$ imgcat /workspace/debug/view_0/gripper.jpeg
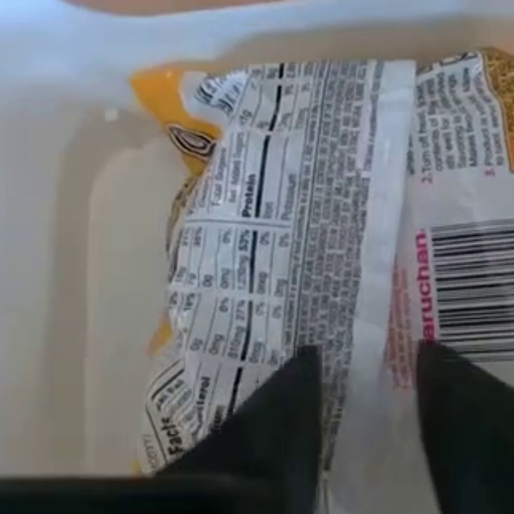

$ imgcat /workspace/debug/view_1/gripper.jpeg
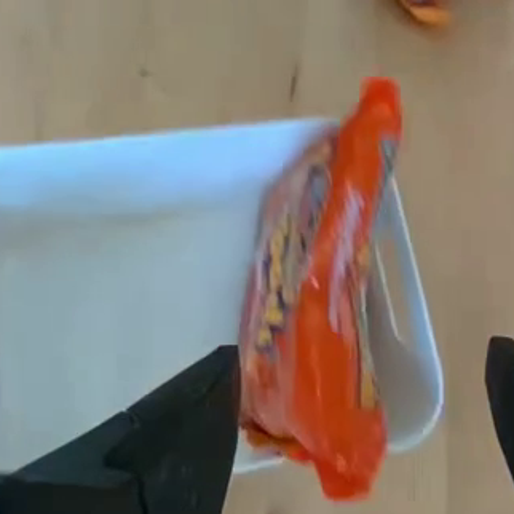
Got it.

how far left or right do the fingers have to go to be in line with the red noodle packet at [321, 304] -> Maybe 0.6 centimeters to the left.
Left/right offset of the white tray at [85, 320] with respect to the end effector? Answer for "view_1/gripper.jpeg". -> Approximately 12.1 centimeters to the left.
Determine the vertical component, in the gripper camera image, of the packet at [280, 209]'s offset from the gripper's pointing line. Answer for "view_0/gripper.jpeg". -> 3.1 centimeters up in the tool frame.
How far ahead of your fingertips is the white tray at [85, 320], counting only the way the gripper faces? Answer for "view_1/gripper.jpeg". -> Approx. 13.7 centimeters.
